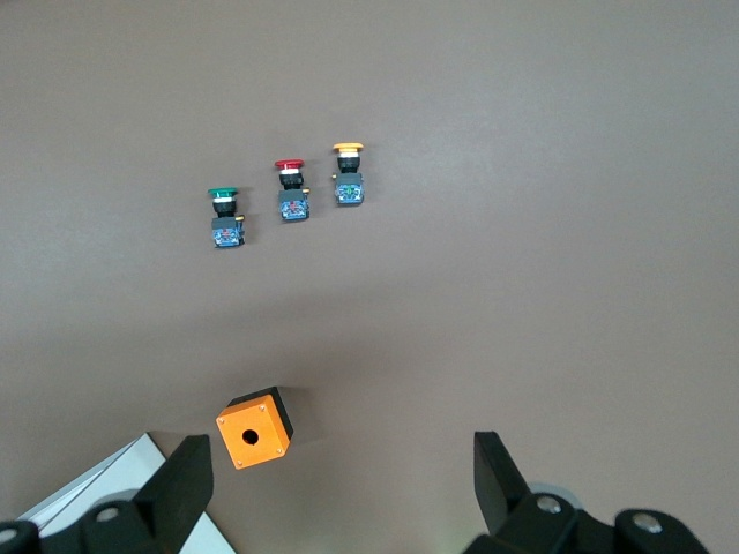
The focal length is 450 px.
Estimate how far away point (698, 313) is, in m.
0.623
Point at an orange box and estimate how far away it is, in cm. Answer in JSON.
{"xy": [255, 426], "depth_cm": 59.7}
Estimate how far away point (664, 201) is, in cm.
60.1
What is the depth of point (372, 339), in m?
0.641
